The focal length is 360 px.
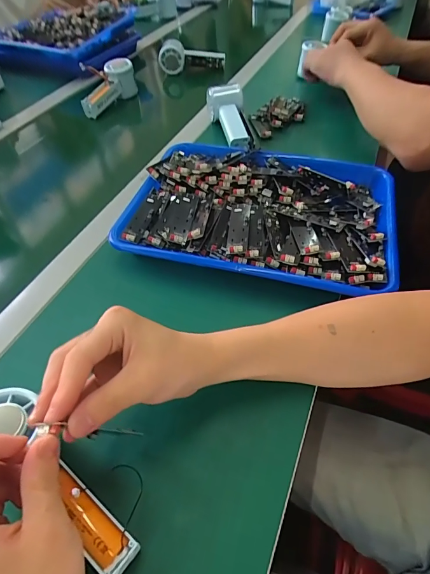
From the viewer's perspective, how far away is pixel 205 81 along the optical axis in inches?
34.36

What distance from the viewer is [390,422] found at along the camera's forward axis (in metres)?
0.482

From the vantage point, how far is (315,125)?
0.644 metres

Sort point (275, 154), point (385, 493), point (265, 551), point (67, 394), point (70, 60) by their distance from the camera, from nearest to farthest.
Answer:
1. point (67, 394)
2. point (265, 551)
3. point (385, 493)
4. point (275, 154)
5. point (70, 60)

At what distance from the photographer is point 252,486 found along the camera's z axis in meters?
0.288

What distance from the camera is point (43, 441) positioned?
0.216 metres

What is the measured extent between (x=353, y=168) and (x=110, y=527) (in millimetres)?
500

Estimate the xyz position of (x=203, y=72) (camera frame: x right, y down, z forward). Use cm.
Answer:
(-2.8, -50.4, 84.8)

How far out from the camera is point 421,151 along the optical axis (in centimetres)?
46.4

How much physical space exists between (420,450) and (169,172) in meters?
0.479

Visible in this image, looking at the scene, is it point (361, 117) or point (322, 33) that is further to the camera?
point (322, 33)

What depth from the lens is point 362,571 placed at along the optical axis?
0.499m

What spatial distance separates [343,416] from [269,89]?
0.795m

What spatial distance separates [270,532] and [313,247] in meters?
0.266

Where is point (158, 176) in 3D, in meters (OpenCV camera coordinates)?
(-0.079, -0.153, 0.501)

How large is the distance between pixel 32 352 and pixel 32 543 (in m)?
0.214

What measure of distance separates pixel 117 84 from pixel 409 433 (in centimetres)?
80.9

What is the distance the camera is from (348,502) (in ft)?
1.372

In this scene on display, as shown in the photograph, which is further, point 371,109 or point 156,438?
point 371,109

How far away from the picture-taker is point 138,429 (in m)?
0.295

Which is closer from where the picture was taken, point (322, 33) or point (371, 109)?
point (371, 109)

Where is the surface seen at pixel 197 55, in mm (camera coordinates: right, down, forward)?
(-39, -523, 814)

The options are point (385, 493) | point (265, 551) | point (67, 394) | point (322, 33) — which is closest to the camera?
point (67, 394)
